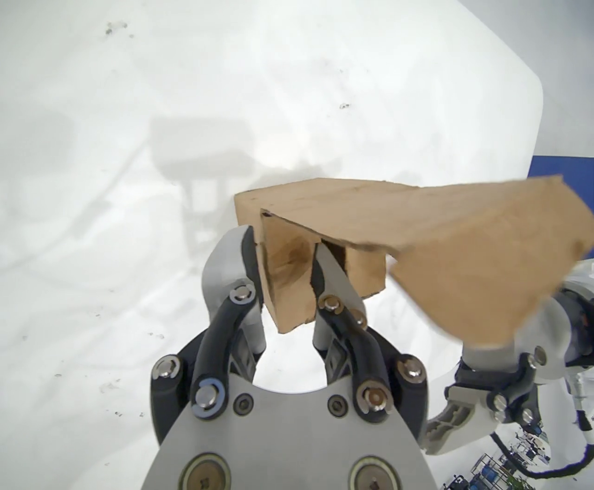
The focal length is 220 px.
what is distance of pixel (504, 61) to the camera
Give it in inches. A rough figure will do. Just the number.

11

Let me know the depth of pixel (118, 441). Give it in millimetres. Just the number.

203

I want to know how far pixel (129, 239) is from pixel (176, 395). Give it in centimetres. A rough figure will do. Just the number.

14

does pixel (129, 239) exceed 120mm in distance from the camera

Yep

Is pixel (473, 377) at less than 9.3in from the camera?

Yep

